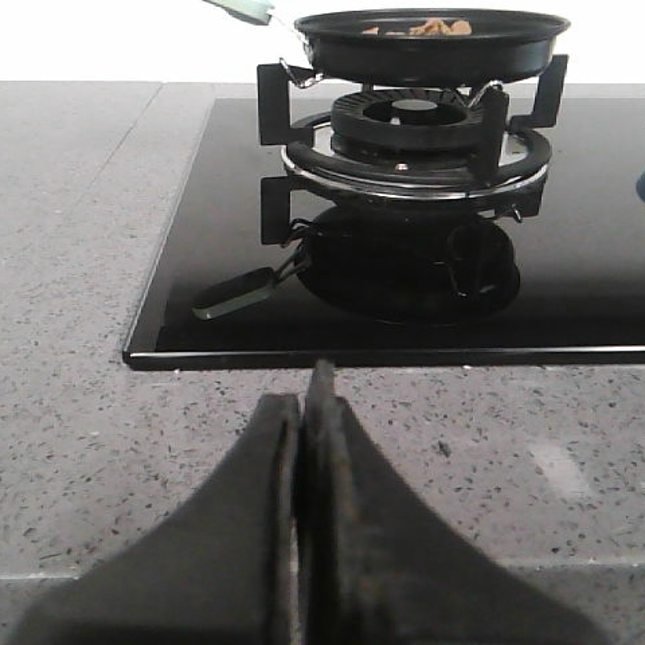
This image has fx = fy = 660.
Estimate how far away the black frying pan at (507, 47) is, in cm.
36.8
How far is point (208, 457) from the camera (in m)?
0.200
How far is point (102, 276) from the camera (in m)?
0.305
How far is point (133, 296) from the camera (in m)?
0.289
